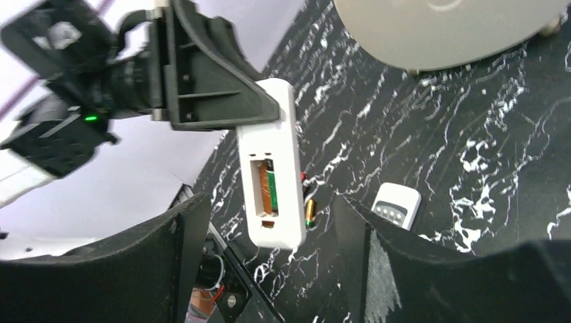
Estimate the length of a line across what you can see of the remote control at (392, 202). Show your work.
True span ≈ 5.4 cm
Opposite edges: (376, 196), (416, 211)
Apparent span = √((416 - 376)² + (211 - 196)²) = 43 px
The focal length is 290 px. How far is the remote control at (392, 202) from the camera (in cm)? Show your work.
Distance from the camera = focal length · true span / apparent span = 290 · 5.4 / 43 = 36.4 cm
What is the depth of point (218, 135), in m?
0.792
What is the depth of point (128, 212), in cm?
74.5
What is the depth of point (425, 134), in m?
0.399
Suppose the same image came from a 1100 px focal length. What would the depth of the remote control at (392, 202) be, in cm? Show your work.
Distance from the camera = focal length · true span / apparent span = 1100 · 5.4 / 43 = 138.1 cm
